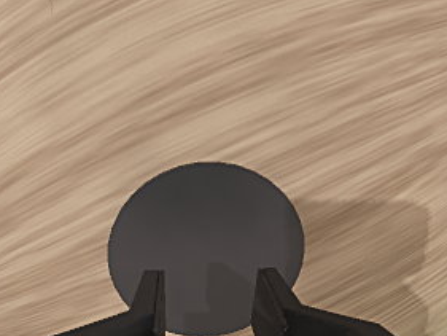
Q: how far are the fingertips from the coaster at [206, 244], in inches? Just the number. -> 1.5
